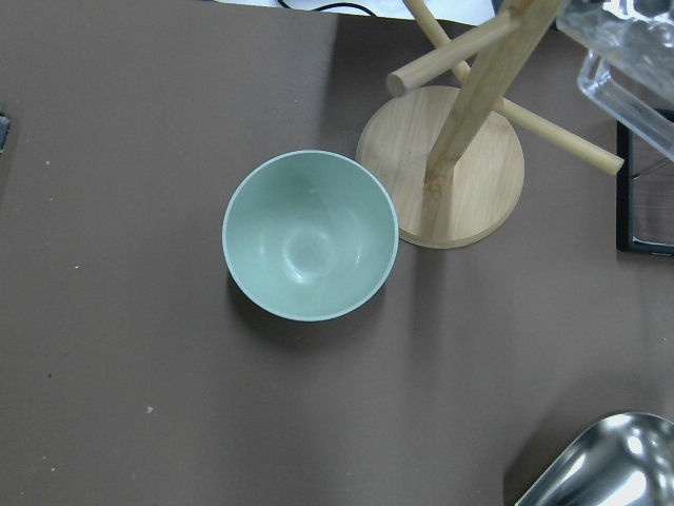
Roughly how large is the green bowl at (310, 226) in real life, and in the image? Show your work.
Actual span ≈ 13.4 cm
Edge pixels: (222, 236), (397, 236)
Span in the image = 397 - 222 = 175 px
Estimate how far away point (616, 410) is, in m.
0.405
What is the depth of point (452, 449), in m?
0.398
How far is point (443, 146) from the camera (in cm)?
37.1
